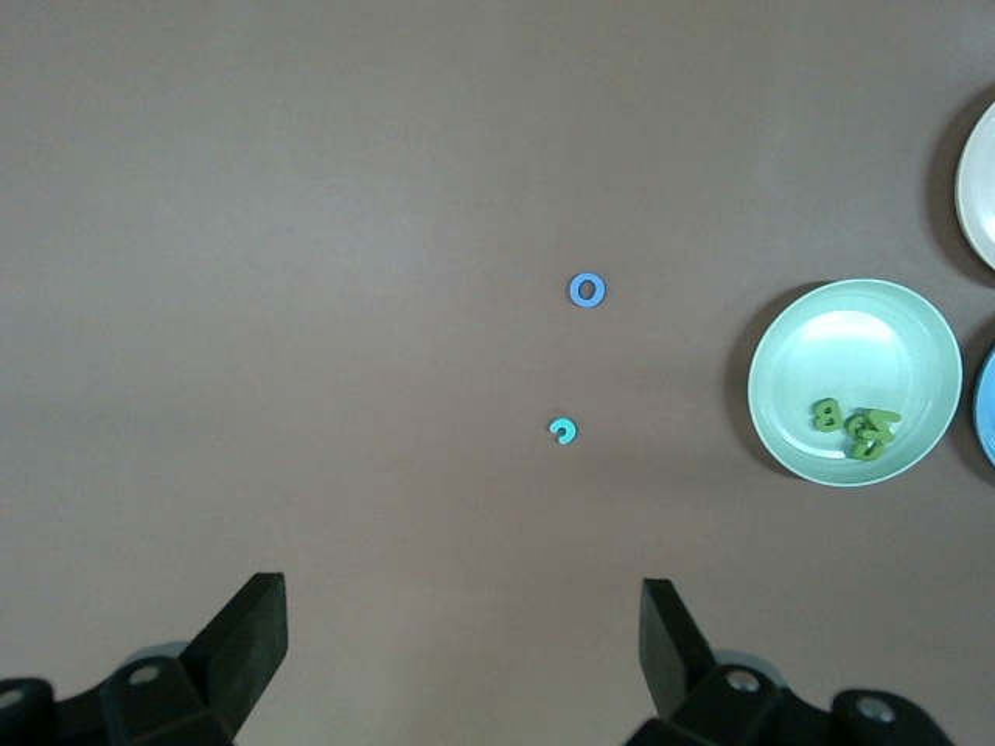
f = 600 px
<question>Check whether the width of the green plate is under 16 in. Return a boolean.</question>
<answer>True</answer>
